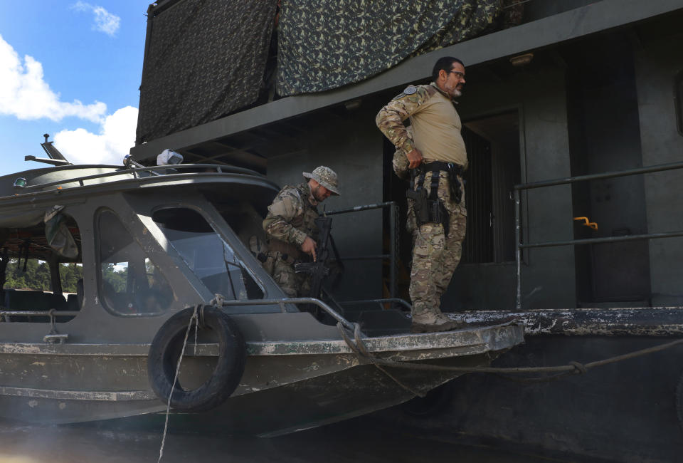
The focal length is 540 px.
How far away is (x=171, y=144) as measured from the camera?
8664 millimetres

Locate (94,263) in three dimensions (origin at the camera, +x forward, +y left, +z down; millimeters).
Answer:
(4371, 1981, 254)

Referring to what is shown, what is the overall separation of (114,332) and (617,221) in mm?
5369

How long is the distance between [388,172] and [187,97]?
11.7 ft

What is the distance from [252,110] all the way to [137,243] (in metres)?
3.76

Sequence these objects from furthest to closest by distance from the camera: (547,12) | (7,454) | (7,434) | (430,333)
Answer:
(547,12), (7,434), (7,454), (430,333)

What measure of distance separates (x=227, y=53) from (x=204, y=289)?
5.09 meters

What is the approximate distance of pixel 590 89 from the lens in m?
6.53

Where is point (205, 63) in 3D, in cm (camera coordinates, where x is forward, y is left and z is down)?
(841, 209, -260)

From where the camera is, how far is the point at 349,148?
24.2 ft

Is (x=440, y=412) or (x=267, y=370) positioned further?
(x=440, y=412)

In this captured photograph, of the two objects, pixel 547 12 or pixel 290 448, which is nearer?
pixel 290 448

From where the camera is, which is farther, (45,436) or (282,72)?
(282,72)

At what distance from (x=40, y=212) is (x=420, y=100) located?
132 inches

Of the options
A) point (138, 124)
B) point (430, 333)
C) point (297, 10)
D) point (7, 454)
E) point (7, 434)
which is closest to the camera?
point (430, 333)

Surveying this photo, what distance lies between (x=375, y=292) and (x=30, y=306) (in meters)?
4.04

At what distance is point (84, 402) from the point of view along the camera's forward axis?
427cm

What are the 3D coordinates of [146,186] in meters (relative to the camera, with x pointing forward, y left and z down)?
(4.21, 1.51, -0.34)

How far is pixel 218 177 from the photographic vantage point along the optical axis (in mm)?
4469

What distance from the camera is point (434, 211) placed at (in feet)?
11.8

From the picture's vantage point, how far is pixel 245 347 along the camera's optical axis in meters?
3.53

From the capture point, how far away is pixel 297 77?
6.97 metres

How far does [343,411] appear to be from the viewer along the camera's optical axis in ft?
12.8
